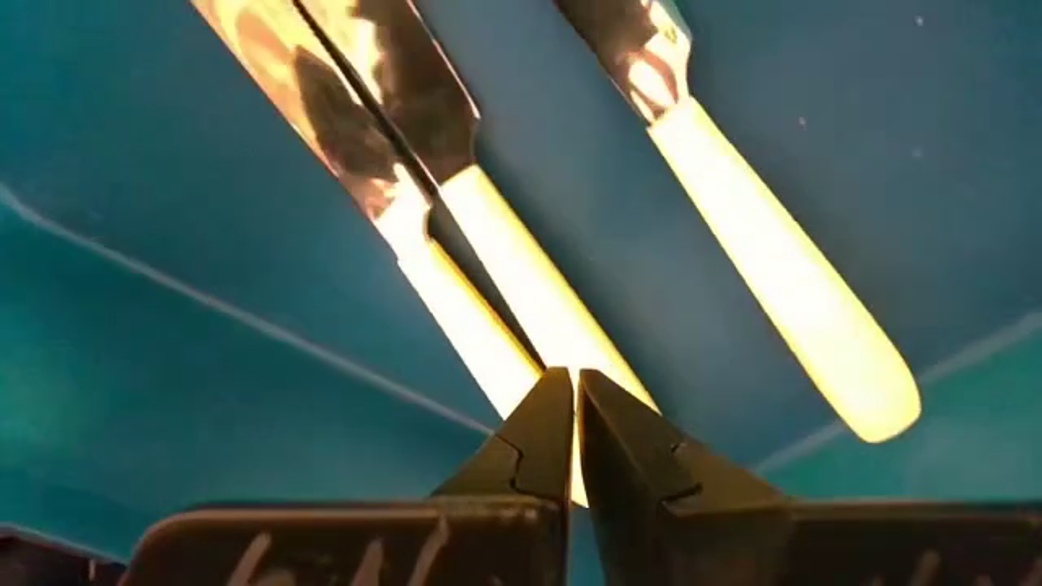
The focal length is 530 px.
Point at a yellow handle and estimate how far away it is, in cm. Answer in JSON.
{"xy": [837, 341], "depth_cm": 10.5}
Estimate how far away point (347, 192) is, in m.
0.12
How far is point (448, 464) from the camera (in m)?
0.16
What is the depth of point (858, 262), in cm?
12.1
